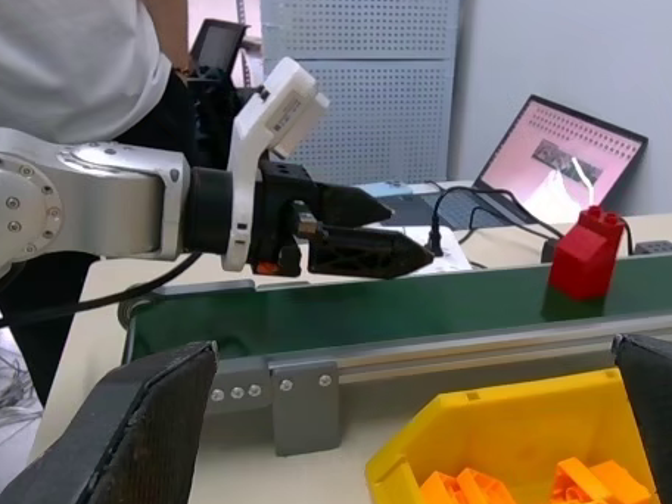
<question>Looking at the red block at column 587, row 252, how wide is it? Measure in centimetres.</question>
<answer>about 3.9 centimetres</answer>
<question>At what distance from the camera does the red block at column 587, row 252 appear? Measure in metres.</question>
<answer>about 0.395 metres</answer>
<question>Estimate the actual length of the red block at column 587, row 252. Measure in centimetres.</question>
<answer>about 6.4 centimetres</answer>
